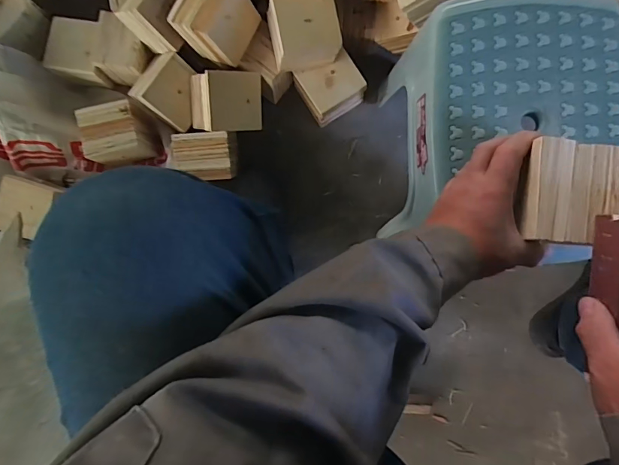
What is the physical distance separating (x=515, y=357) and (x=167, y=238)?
70.6cm

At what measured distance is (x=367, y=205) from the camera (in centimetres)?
79.0

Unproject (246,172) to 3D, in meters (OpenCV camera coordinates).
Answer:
(-0.118, -0.112, 0.789)

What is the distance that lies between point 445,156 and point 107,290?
0.38 meters

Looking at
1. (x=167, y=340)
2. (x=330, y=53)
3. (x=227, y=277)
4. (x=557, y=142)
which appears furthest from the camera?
(x=330, y=53)

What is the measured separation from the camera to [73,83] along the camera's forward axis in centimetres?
85.4

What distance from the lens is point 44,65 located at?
2.700ft

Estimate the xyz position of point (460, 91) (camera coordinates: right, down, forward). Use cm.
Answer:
(17.1, -16.0, 47.9)

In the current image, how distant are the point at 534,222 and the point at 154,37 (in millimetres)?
659

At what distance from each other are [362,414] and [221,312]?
11.9cm

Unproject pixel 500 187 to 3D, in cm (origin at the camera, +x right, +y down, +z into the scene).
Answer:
(17.4, -4.1, 38.4)

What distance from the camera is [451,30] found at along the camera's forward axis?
18.94 inches

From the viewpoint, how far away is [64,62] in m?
0.82

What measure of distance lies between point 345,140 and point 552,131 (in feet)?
1.28

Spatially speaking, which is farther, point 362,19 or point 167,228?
point 362,19

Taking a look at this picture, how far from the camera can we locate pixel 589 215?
37.4cm

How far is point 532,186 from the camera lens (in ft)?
1.27

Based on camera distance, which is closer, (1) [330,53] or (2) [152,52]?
(1) [330,53]

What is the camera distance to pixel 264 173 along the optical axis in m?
0.80

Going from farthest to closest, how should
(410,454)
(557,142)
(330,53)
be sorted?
(410,454) > (330,53) > (557,142)

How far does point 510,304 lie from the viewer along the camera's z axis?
75.3 centimetres

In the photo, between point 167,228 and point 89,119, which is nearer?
point 167,228

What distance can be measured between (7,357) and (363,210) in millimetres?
615
